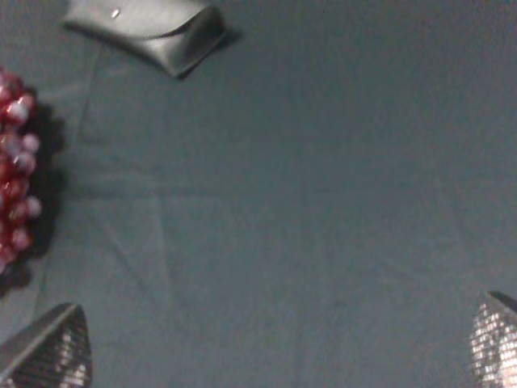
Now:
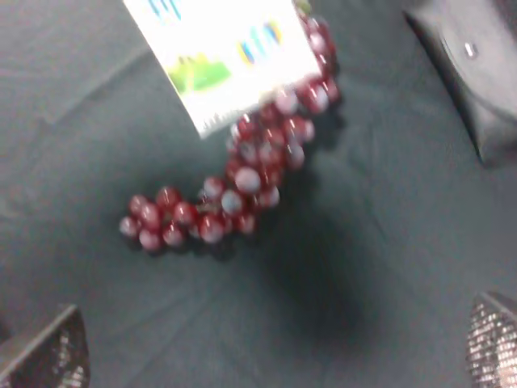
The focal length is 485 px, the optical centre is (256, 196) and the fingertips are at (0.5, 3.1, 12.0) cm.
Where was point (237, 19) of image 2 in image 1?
out of view
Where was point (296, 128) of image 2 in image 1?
[6, 142]
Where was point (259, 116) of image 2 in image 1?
out of view
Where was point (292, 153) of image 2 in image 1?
[17, 160]
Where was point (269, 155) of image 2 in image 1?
out of view
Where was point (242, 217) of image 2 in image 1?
[10, 237]
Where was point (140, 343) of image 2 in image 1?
out of view
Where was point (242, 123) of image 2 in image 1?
out of view
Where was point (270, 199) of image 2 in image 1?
[27, 209]
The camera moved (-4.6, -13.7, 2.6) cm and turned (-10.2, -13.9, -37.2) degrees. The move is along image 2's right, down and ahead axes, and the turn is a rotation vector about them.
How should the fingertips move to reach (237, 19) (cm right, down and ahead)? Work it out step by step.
Match in image 1: out of view, so can't triangulate
Depth by eye: about 22.1 cm
Right of the camera = (x - centre x) * depth / focal length = (237 - 256) * 22.1 / 485 = -0.9 cm
Down from the camera = (y - centre y) * depth / focal length = (19 - 196) * 22.1 / 485 = -8.1 cm
Offset = (right, down, depth) - fingertips = (-0.9, -8.1, 22.1) - (0.5, 3.1, 12.0) = (-1.4, -11.2, 10.1) cm
Would closing now pinch that exact spot? no
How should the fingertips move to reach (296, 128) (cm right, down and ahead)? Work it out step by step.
Match in image 1: (6, 142)
Lens distortion: small
Corrected for the turn = (6, 142) rotated by (10.2, 13.9, 37.2) degrees = (230, -39)
Disparity in y = -39 - 128 = -167 px
Pixels from centre = -39 - 196 = -235 px
Depth = (focal length * move down - pixels from centre * move ahead) / disparity = (485 * (-13.7) - (-235) * 2.6) / (-167) = (-6644.5 - (-611)) / (-167) = -6033.5 / (-167) = 36.1 cm
Right of the camera = (x - centre x) * depth / focal length = (296 - 256) * 36.1 / 485 = 3.0 cm
Down from the camera = (y - centre y) * depth / focal length = (128 - 196) * 36.1 / 485 = -5.1 cm
Offset = (right, down, depth) - fingertips = (3.0, -5.1, 36.1) - (0.5, 3.1, 12.0) = (2.5, -8.2, 24.1) cm
Would closing now pinch that exact spot? no
